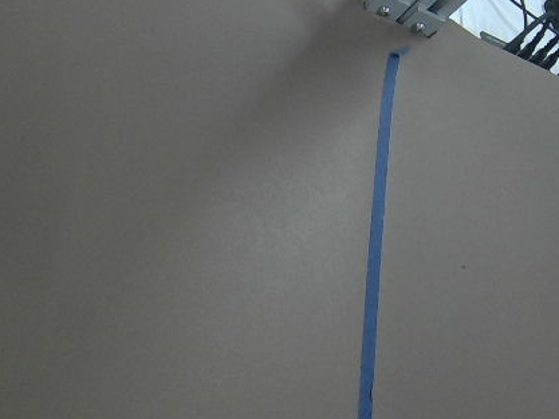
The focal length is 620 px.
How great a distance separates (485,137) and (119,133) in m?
0.295

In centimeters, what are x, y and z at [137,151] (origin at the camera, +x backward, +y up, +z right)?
(-37.4, 3.5, -8.6)

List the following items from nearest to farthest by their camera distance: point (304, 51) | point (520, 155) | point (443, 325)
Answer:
point (443, 325) < point (304, 51) < point (520, 155)

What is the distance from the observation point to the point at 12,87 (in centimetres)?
35.4

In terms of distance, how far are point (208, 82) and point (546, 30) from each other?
42.0 cm

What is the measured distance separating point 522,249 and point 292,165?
19.7 cm

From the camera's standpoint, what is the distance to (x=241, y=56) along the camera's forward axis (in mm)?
433

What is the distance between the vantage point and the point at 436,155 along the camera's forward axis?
480mm

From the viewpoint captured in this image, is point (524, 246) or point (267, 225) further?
point (524, 246)

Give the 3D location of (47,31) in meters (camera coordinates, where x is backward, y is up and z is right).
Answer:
(-0.376, 0.108, -0.141)

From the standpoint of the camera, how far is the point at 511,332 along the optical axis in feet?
1.482

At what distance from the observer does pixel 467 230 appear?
468 millimetres

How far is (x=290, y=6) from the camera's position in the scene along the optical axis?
0.469 meters

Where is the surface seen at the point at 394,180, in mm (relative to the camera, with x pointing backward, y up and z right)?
(-454, 21, 82)

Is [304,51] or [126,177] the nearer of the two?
[126,177]

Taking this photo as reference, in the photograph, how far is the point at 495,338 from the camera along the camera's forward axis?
0.443m

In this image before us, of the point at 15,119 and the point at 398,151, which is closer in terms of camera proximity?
the point at 15,119

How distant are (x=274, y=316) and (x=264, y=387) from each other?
4.3cm

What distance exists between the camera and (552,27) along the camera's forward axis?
75.9cm

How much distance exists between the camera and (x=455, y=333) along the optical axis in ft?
1.406

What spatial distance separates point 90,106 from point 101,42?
47 mm

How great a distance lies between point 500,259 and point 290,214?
17.4cm

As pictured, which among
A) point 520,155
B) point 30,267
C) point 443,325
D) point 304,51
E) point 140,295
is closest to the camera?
point 30,267
